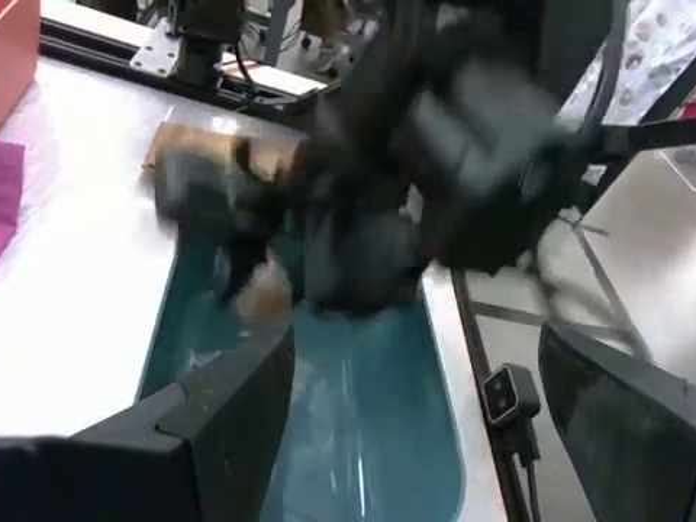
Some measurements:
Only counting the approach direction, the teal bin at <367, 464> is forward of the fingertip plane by 20 cm.
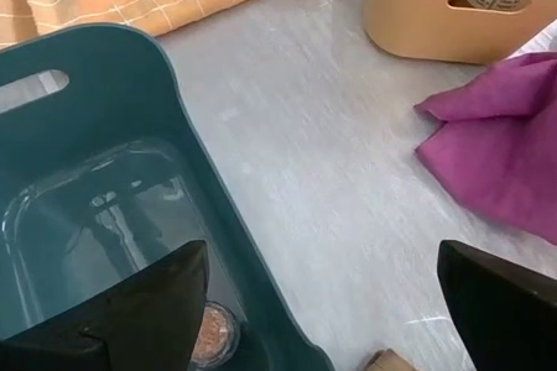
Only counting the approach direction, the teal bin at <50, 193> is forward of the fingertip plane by 20 cm.
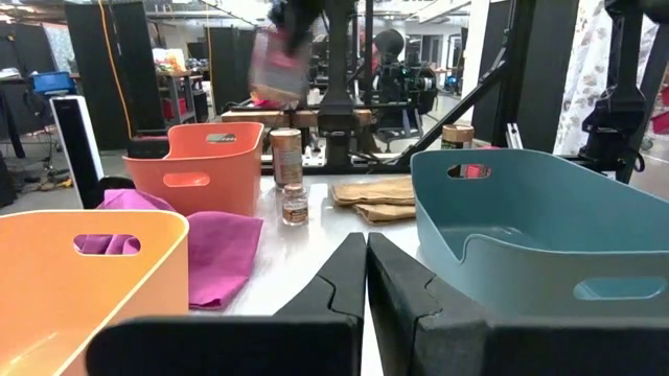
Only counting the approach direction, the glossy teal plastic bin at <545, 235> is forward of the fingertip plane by 29 cm.
